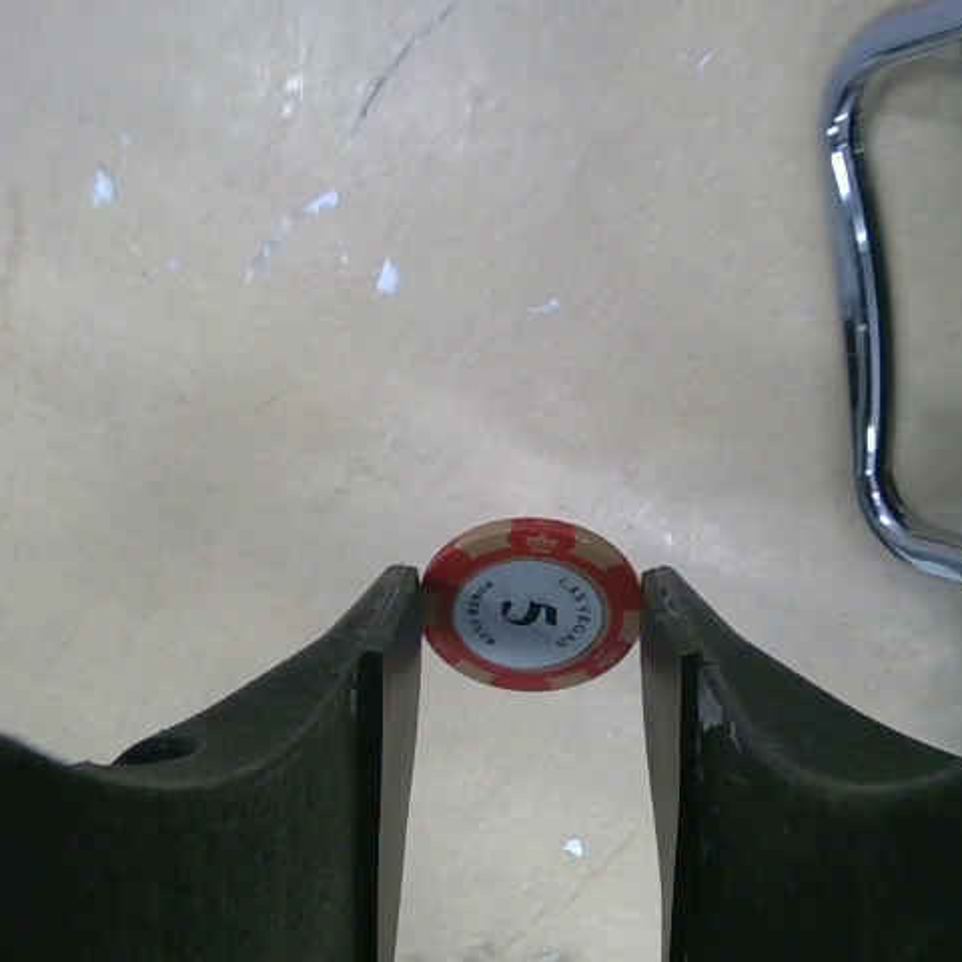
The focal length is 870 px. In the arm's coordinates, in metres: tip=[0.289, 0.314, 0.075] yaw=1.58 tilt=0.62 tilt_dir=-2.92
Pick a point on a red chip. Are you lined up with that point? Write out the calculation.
Red chip: at (530, 586)
Going straight down, the gripper lands at: (533, 583)
Error right in the picture ≈ 0.000 m
Error up in the picture ≈ 0.001 m
Picture right, in the arm's axes = (cos(yaw), sin(yaw)) = (cos(1.58), sin(1.58)) = (-0.009, 1.000)
Picture up, in the arm's axes = (-sin(yaw), cos(yaw)) = (-1.000, -0.009)
Move = error right × picture right + error up × picture up = 0.000 × (-0.009, 1.000) + 0.001 × (-1.000, -0.009) = (-0.001, 0.000) m
Target = tip + move = (0.289, 0.314) + (-0.001, 0.000) = (0.288, 0.314) m
Distance to move = √((-0.001)² + 0.000²) = 0.001 m
Lined up (within 0.02 m)? 0.001 < 0.02, so yes
